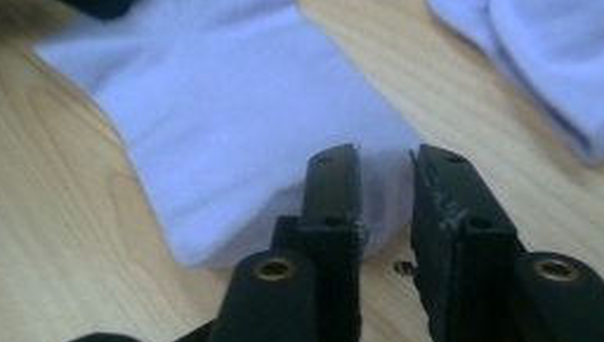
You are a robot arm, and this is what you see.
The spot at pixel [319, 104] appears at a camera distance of 6.8 inches.
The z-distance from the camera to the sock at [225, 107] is 7.1 inches.
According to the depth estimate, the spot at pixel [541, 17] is 6.3 inches from the camera.
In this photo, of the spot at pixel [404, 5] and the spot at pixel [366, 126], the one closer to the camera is the spot at pixel [366, 126].
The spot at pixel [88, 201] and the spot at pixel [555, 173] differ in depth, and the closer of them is the spot at pixel [555, 173].
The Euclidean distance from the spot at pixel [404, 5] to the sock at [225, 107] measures 3.1 inches.
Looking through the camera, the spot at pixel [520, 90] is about 6.5 inches away.
